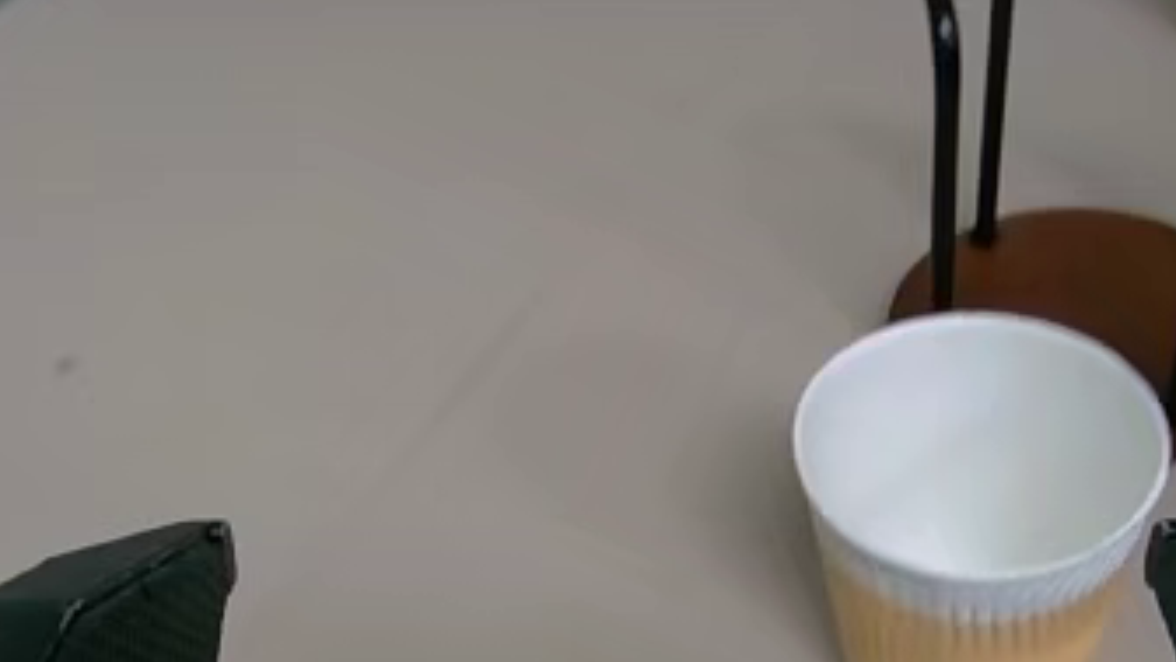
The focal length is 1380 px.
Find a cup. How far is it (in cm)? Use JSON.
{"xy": [981, 457], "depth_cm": 30.7}
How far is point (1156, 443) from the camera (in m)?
0.270
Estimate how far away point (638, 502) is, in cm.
39.4
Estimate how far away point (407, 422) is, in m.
0.438
